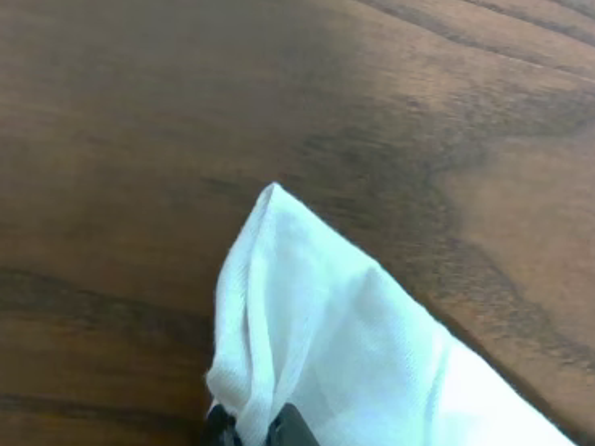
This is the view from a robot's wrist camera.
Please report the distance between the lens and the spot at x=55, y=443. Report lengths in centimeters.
8.7 cm

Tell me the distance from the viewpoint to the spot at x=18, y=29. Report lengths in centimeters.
9.3 cm

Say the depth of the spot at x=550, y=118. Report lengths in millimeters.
127 mm

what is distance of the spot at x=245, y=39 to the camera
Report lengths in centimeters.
10.6 cm

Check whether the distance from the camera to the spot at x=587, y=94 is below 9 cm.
no

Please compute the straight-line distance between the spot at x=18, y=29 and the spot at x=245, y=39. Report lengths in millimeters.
43 mm

